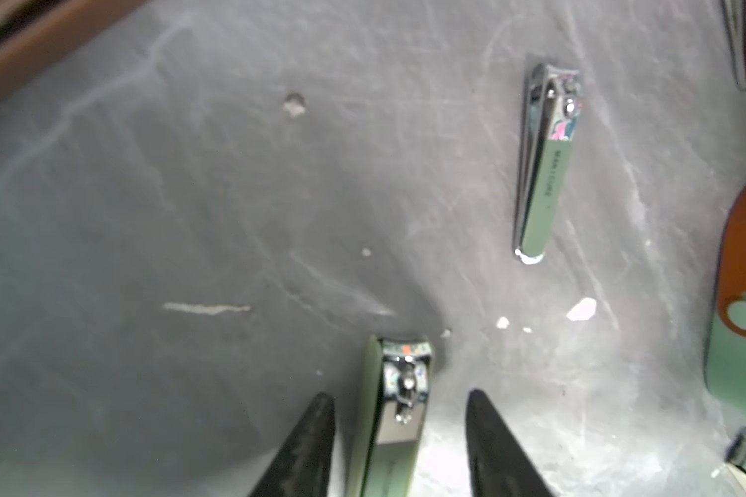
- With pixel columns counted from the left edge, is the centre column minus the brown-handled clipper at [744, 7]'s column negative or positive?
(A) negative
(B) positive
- (A)
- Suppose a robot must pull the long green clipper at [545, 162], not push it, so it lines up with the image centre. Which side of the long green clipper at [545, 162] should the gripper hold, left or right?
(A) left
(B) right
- (A)
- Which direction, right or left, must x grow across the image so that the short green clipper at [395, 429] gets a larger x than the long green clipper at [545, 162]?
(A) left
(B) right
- (A)
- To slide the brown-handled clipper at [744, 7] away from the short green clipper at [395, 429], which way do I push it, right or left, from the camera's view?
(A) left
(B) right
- (B)
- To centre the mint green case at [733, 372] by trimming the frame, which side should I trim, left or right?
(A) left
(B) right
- (A)
